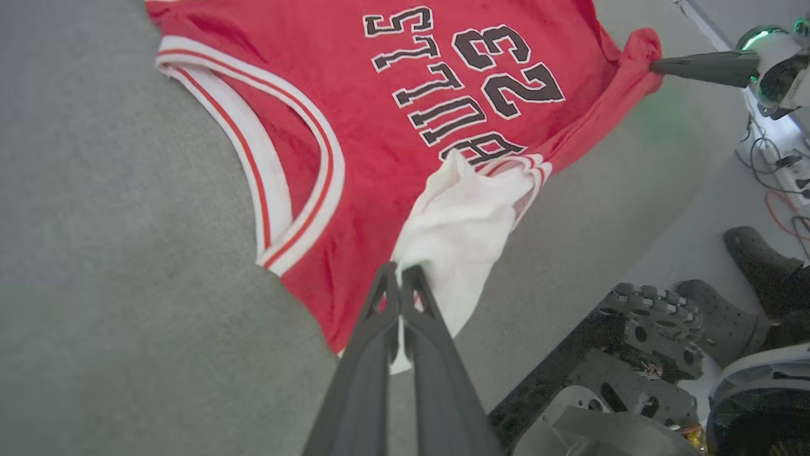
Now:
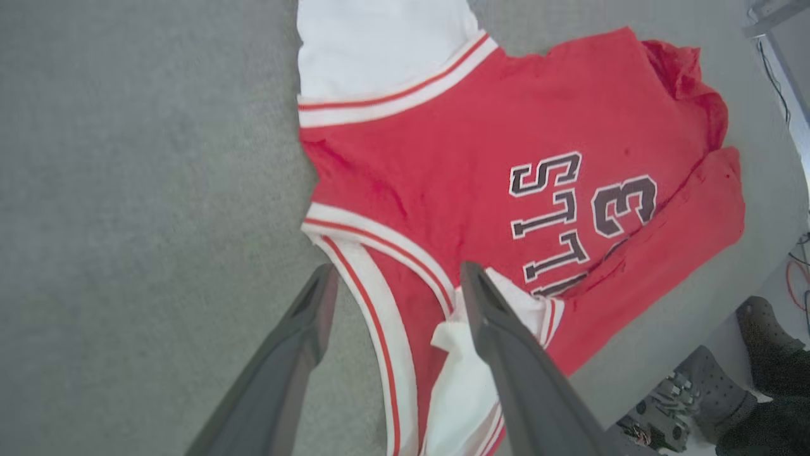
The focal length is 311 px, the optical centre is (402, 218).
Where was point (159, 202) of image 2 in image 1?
[67, 103]
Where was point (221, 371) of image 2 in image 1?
[127, 230]
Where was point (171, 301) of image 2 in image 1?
[79, 177]
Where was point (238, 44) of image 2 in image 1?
out of view
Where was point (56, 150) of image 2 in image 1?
out of view
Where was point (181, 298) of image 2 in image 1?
[87, 174]
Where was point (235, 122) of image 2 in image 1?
[131, 36]
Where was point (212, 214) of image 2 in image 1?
[113, 105]
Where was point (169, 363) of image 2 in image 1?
[78, 230]
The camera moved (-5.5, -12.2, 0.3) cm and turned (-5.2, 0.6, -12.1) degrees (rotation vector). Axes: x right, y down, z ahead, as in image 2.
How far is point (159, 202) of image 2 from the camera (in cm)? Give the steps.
Match in image 1: (67, 103)
Lens distortion: too large to triangulate
Depth by eye ~ 17.1 cm
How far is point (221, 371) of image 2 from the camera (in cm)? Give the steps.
Match in image 1: (127, 230)
Lens distortion: small
Without the rotation = (127, 230) rotated by (5.2, -0.6, 12.1) degrees = (125, 143)
Shift in y = 143 - 371 = -228 px
Pixels from centre = 143 - 218 = -75 px
Depth = (focal length * move down - pixels from centre * move ahead) / shift = (311 * (-12.2) - (-75) * 0.3) / (-228) = (-3794.2 - (-22.5)) / (-228) = -3771.7 / (-228) = 16.5 cm
